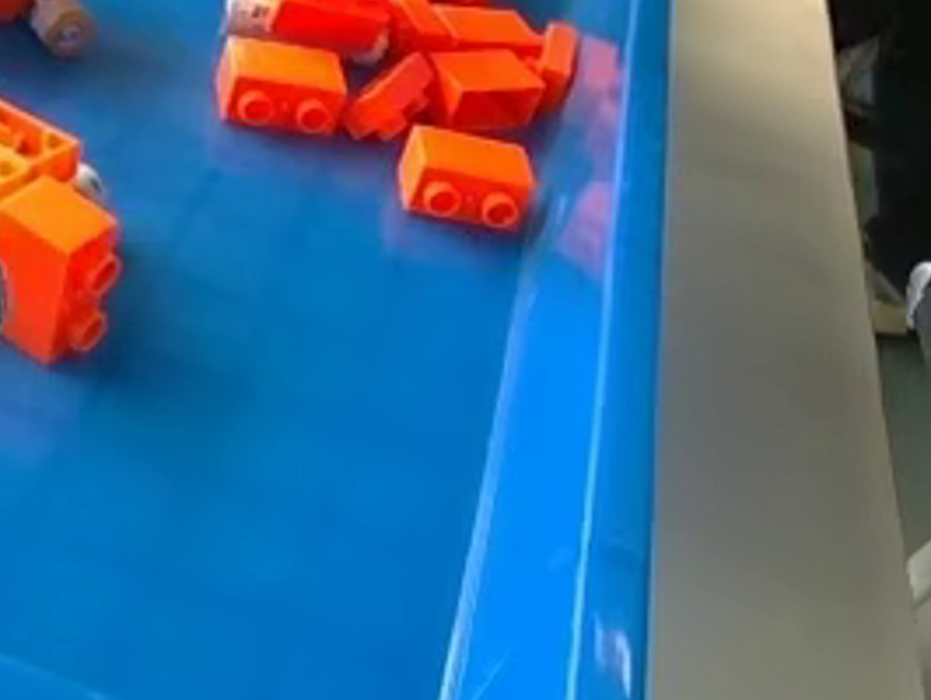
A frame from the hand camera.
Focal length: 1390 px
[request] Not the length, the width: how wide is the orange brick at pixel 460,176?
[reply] Roughly 2.2 centimeters.
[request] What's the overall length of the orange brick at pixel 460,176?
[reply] Roughly 3.4 centimeters.
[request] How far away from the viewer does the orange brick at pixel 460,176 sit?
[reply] Roughly 34.5 centimeters.
